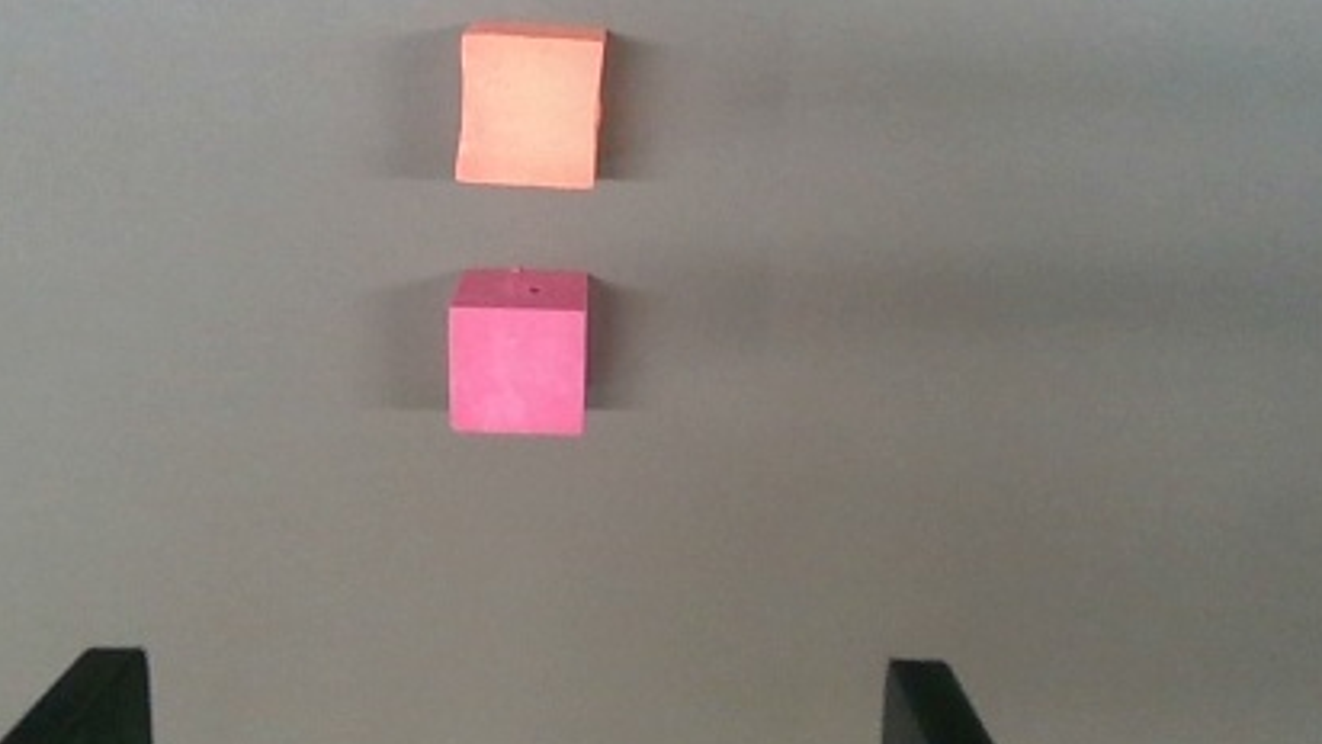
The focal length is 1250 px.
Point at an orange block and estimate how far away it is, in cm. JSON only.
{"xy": [534, 72], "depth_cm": 51.9}
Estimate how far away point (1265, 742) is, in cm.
66.6
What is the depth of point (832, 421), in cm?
62.0
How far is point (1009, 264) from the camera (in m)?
0.598
